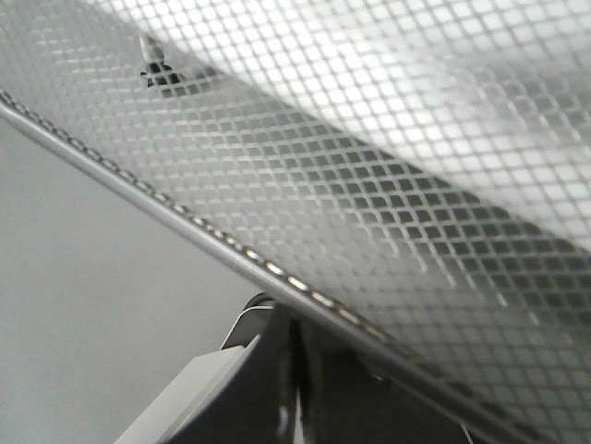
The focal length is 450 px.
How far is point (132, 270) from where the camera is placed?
1.071m

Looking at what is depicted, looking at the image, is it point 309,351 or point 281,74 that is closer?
point 309,351

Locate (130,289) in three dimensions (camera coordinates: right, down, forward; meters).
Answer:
(-0.369, 0.176, 1.040)

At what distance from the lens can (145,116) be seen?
16.9 centimetres

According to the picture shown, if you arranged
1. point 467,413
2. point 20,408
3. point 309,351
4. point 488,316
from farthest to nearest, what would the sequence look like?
point 20,408 → point 488,316 → point 467,413 → point 309,351

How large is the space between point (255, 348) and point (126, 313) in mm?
1005

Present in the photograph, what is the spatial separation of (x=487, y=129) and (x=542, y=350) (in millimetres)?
72

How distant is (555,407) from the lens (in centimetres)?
12.6

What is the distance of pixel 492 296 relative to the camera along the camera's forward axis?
0.143 meters

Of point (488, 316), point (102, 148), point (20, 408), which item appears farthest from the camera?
point (20, 408)

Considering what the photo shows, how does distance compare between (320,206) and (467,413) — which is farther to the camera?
(320,206)

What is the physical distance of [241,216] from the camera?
0.154 metres

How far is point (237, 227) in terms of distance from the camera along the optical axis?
0.153 meters

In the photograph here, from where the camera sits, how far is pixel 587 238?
0.145 m

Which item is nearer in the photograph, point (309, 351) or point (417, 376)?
point (309, 351)

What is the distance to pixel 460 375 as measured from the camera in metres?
0.131

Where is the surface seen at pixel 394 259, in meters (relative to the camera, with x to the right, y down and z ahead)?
(0.033, 0.016, 0.148)

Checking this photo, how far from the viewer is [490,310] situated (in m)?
0.140

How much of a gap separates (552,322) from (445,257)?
0.035 meters

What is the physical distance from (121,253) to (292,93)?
3.391 ft

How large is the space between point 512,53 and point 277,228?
0.332 ft

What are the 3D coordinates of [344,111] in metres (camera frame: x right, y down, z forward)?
(0.019, -0.036, 0.164)

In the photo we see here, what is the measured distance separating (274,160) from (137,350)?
0.904 metres
